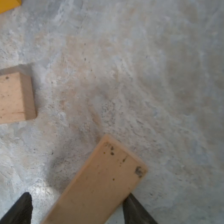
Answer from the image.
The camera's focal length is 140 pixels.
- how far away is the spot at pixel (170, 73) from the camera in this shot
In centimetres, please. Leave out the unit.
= 10.2
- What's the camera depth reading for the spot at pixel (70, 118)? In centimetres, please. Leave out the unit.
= 10.1
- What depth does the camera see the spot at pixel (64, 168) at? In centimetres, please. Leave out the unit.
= 10.2
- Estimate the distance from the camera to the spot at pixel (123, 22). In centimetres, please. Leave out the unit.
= 10.0
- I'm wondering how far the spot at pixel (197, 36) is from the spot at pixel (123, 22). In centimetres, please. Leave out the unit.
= 4.3
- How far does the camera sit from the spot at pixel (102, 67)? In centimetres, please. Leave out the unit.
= 10.0
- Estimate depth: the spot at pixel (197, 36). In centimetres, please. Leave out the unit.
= 10.2
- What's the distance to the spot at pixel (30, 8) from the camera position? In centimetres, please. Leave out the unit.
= 9.5
